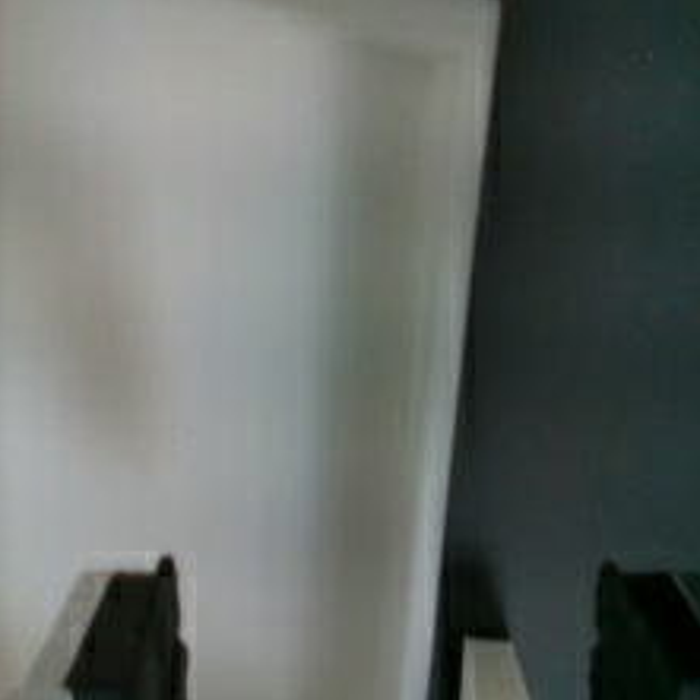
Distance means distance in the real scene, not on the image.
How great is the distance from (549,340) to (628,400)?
1.48 inches

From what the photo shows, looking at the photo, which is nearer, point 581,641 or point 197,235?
point 197,235

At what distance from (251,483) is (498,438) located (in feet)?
0.34

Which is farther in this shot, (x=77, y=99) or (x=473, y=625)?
(x=473, y=625)

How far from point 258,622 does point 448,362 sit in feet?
0.33

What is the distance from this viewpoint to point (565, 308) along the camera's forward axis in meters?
0.20

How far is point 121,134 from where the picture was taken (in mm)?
184

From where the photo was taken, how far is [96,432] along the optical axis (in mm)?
200

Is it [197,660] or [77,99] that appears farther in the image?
[197,660]

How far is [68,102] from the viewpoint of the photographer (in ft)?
0.60

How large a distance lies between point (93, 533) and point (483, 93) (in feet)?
0.60

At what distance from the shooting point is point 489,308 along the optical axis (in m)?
0.20

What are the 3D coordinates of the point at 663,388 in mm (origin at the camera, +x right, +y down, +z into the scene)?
(129, 9, 206)

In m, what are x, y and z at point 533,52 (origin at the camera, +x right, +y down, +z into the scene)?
(0.068, -0.062, 0.184)

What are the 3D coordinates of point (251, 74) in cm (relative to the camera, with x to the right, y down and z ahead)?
(-3.6, -5.6, 18.2)

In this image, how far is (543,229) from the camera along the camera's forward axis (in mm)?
195

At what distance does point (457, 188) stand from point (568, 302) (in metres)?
0.05

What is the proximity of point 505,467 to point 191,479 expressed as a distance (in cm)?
12.9

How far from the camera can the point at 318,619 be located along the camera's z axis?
0.21 metres

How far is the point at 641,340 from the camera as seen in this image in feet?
0.67

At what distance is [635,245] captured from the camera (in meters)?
0.20
